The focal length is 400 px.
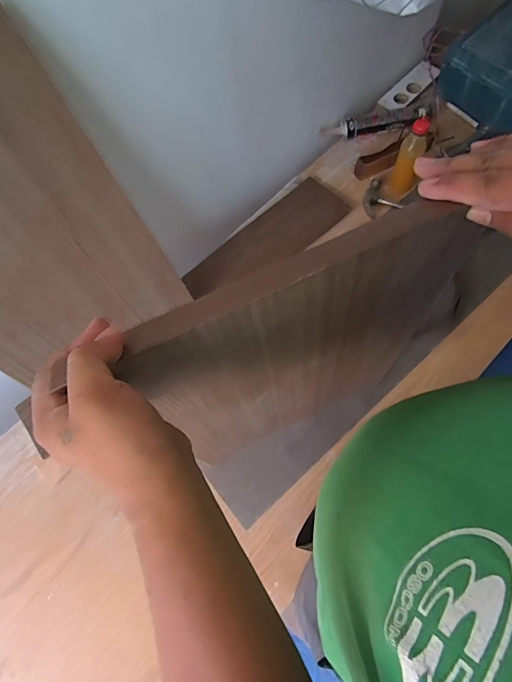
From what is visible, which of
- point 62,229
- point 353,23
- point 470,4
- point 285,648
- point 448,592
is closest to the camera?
point 448,592

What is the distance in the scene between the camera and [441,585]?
0.192 metres

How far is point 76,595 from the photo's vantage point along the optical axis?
69.4cm

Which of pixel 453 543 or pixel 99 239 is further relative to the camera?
pixel 99 239

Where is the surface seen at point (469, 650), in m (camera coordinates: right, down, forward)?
(0.086, 0.125, 0.161)

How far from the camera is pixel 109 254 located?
676 millimetres

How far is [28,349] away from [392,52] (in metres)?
1.092

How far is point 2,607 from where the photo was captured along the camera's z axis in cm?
69.5

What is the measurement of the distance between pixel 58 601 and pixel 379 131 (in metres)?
1.203

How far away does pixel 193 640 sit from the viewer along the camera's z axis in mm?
222

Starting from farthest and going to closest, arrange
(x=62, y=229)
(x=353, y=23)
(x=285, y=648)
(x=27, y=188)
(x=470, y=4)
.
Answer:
(x=470, y=4) > (x=353, y=23) > (x=62, y=229) > (x=27, y=188) > (x=285, y=648)

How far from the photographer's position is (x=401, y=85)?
1059 millimetres

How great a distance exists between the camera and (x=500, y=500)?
203 millimetres

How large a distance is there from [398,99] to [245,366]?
3.276 feet

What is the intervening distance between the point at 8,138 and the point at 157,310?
0.359 meters

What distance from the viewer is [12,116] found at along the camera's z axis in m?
0.501

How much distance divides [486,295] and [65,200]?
75.0cm

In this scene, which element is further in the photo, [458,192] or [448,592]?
[458,192]

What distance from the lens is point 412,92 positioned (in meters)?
1.038

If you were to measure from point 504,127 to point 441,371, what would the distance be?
0.624 m

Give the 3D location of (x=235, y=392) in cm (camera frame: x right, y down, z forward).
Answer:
(-2.2, 5.4, 42.0)

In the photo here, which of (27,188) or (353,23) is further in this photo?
(353,23)

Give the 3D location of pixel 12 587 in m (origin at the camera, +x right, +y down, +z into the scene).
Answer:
(-0.429, 0.434, 0.701)
